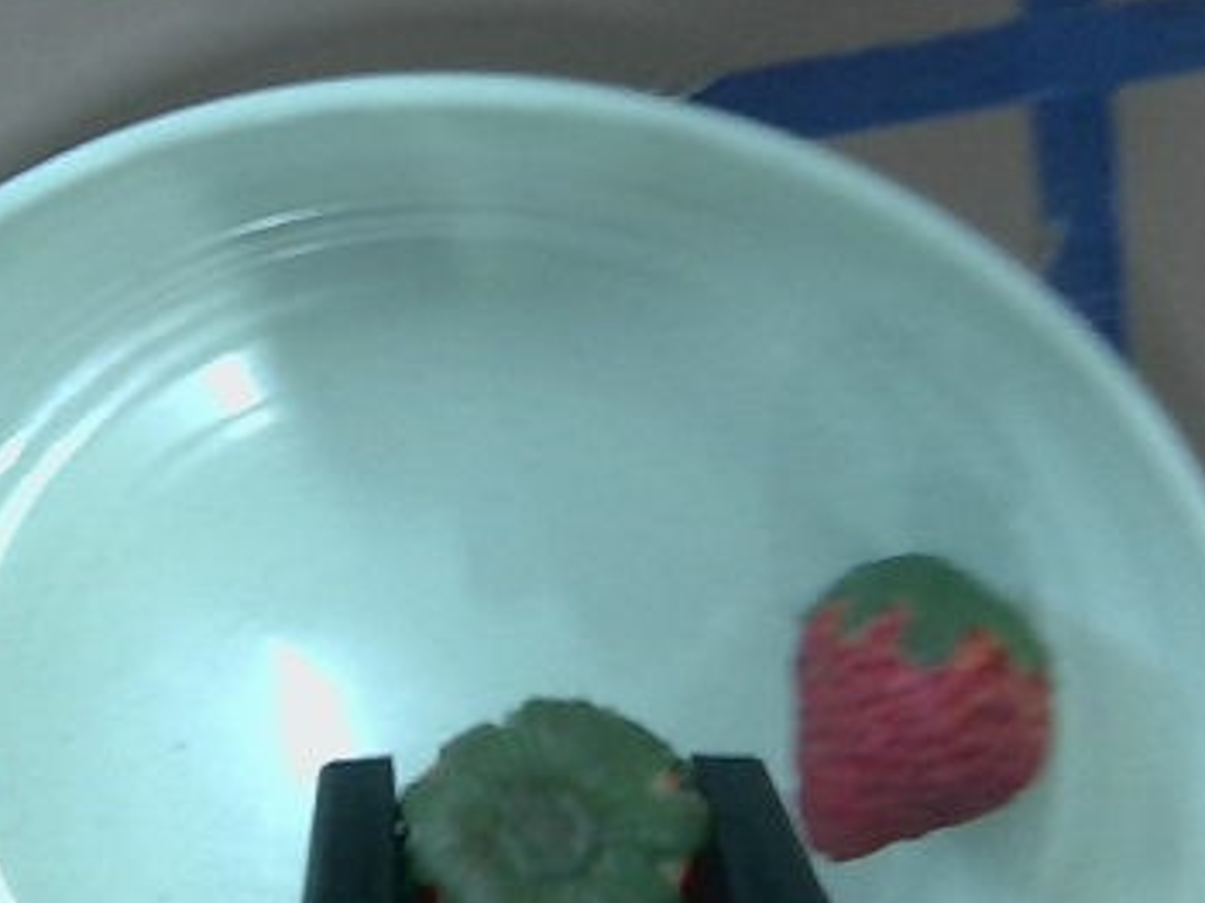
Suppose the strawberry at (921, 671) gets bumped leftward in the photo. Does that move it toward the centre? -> yes
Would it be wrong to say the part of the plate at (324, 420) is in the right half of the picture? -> yes
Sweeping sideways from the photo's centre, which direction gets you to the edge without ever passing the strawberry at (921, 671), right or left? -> left
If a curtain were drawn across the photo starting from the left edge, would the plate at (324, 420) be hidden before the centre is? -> yes
